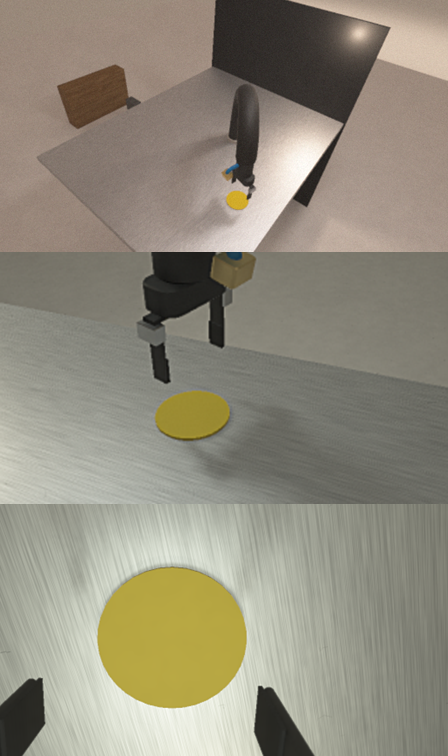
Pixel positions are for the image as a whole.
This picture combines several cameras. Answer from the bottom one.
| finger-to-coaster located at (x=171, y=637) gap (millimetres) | 75 |
